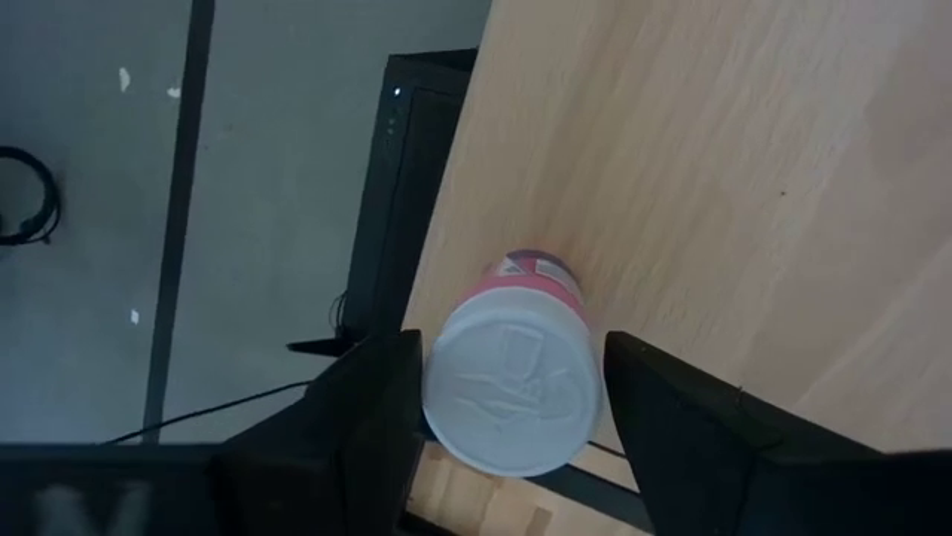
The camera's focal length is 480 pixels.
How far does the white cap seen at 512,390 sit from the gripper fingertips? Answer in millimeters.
13 mm
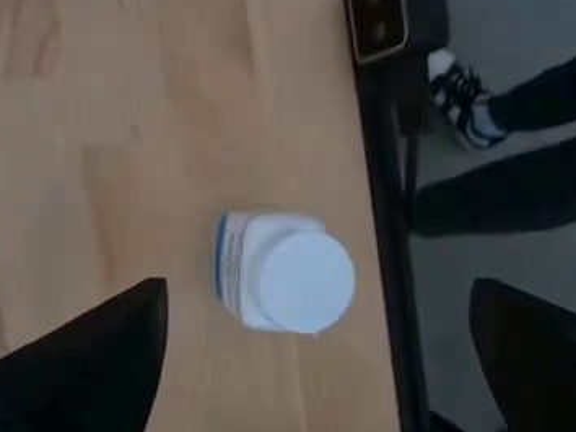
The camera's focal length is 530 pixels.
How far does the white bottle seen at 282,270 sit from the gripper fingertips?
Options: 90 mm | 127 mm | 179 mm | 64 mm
90 mm
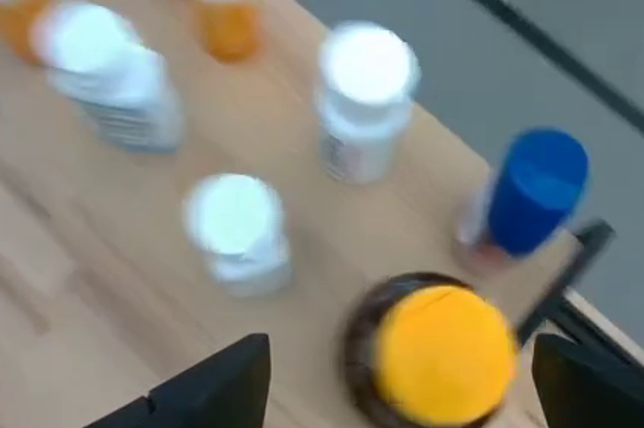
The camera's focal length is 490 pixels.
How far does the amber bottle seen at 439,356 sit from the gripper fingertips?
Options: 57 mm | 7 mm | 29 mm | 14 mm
57 mm
